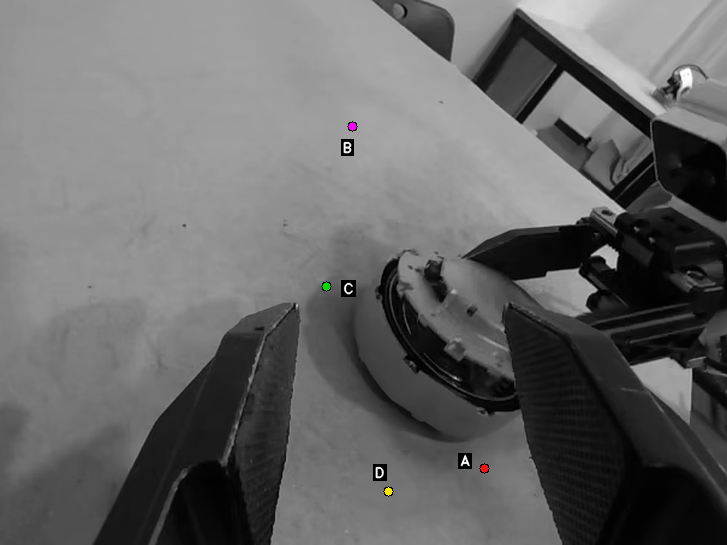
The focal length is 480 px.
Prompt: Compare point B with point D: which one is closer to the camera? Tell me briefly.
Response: Point D, it seems.

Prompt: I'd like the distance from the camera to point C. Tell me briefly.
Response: Close to 18 centimetres.

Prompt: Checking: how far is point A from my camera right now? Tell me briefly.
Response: Around 15 centimetres.

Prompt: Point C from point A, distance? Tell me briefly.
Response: I get 8 centimetres.

